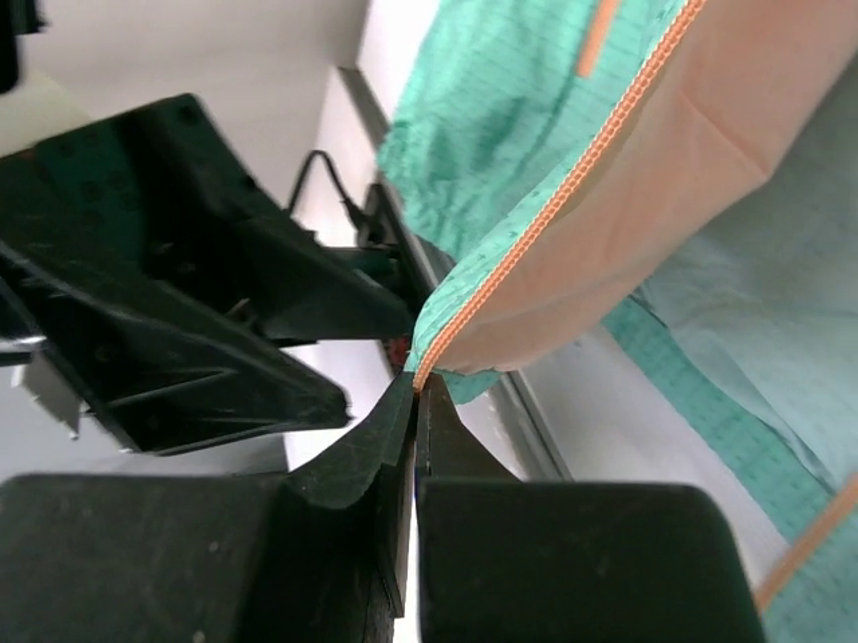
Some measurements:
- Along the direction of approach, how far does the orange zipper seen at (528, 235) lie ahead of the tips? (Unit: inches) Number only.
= 0.7
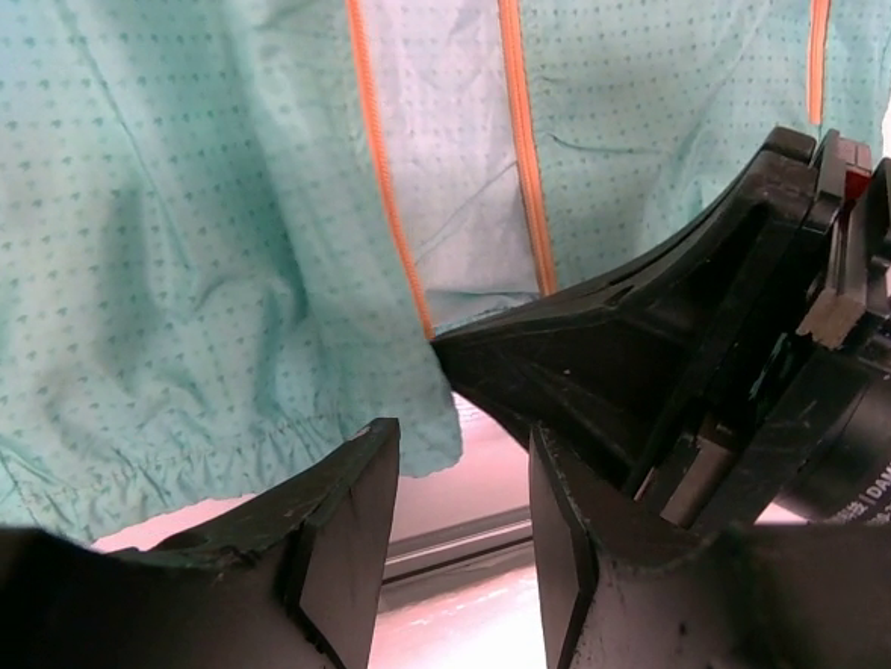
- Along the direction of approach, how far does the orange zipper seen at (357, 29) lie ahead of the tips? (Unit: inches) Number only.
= 4.5
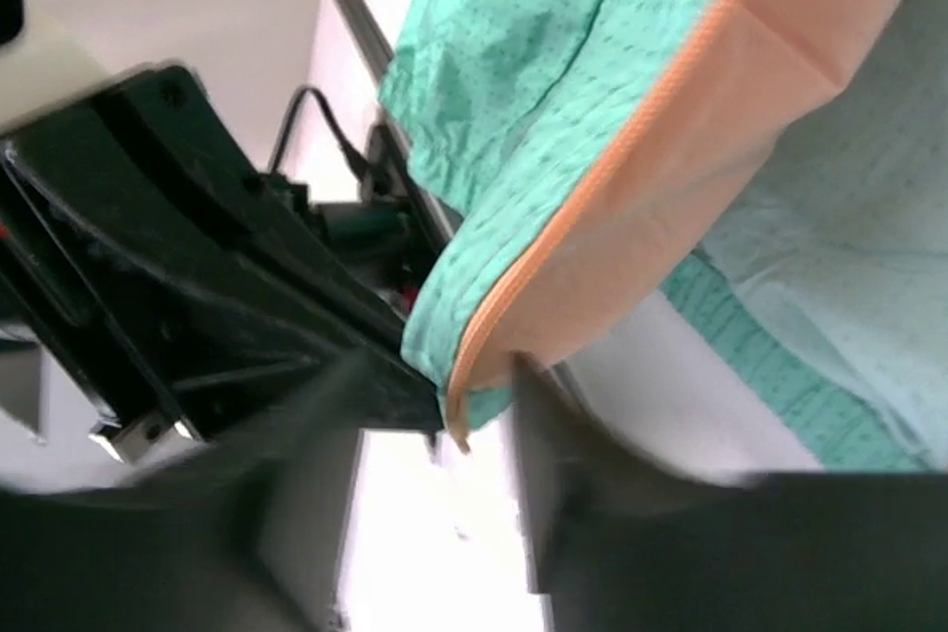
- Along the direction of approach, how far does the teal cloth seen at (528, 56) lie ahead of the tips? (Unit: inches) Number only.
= 6.3
